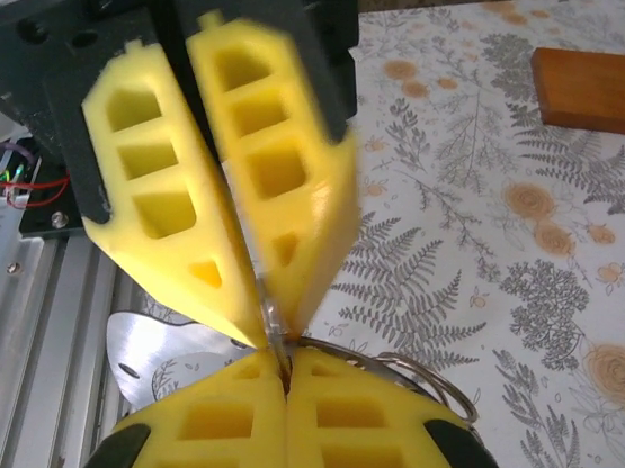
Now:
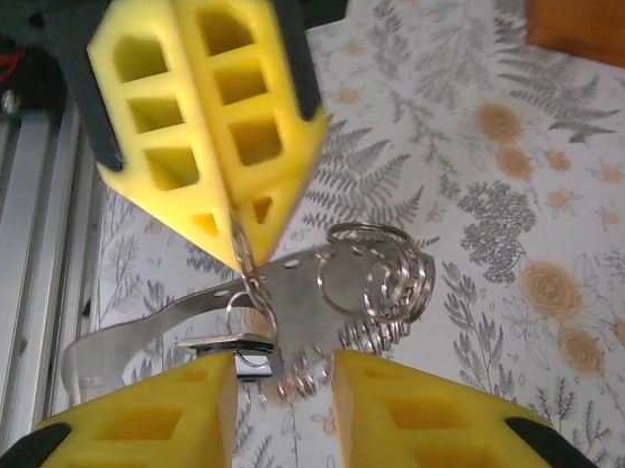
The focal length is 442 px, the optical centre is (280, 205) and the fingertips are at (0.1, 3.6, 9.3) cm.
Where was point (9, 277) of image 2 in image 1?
[50, 391]
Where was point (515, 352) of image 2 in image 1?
[596, 452]
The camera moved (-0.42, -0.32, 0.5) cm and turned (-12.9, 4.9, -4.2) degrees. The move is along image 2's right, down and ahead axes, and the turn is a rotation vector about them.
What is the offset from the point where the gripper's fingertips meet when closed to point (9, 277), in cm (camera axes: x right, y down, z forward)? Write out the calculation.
Same point in image 1: (50, 391)
Lens distortion: small
Without the rotation = (50, 391) rotated by (12.9, -4.9, 4.2) degrees = (7, 270)
Parallax in y = 270 − 277 = -7 px, too small to triangulate
Estimated depth ≈ 28.2 cm
Right of the camera ≈ -17.5 cm
Down from the camera ≈ 4.7 cm
From the fingertips = (right, down, depth) − fingertips = (-17.5, 4.7, 28.2) − (0.1, 3.6, 9.3) = (-17.6, 1.1, 18.9) cm
Would closing now pinch that exact spot? no
